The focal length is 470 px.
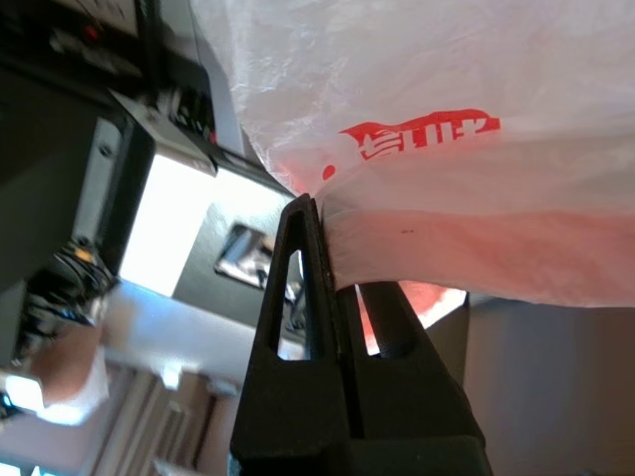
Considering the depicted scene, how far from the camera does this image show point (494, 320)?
3.974 ft

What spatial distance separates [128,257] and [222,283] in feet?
0.284

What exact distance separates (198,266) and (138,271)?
5.5 cm

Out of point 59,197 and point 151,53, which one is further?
point 151,53

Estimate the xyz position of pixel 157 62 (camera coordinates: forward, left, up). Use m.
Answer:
(0.481, 0.167, 0.184)

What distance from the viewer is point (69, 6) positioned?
1.463 feet

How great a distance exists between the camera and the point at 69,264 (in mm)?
425

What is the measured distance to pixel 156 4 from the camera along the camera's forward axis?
0.418 meters

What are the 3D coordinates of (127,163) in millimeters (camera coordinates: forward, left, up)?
(376, 156, 61)

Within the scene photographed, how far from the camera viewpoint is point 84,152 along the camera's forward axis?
0.349m

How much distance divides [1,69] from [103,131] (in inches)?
3.47

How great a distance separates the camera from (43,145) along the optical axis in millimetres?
295

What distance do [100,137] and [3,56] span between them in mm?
103

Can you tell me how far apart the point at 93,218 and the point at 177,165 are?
0.098 m

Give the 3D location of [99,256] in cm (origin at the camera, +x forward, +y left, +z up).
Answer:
(42.2, 20.1, -1.7)

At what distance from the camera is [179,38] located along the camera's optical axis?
1.491 ft

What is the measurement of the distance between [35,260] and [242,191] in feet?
0.543

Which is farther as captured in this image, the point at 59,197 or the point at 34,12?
the point at 34,12

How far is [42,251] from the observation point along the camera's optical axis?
1.151 ft

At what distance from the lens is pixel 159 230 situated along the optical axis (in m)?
0.397
